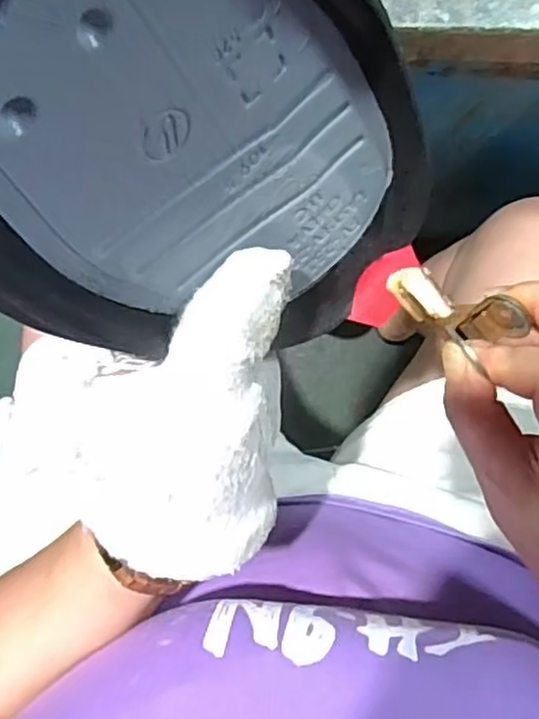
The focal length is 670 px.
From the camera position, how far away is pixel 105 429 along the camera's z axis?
23.5 centimetres

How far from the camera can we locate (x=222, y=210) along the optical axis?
0.196 metres

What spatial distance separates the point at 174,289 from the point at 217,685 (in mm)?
132

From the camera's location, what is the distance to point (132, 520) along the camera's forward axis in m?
0.234

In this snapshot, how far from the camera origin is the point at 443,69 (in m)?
0.409

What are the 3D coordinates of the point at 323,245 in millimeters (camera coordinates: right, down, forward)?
(21, -42, 238)

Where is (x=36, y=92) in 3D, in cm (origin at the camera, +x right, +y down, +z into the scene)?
(-4.2, -5.0, 12.9)

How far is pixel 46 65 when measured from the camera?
127 millimetres

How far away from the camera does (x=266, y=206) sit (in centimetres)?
20.8

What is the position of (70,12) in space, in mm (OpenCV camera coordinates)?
(-34, -63, 123)

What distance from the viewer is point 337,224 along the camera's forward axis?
23.5cm

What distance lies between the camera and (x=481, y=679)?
241 mm

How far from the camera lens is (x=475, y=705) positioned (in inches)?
9.13
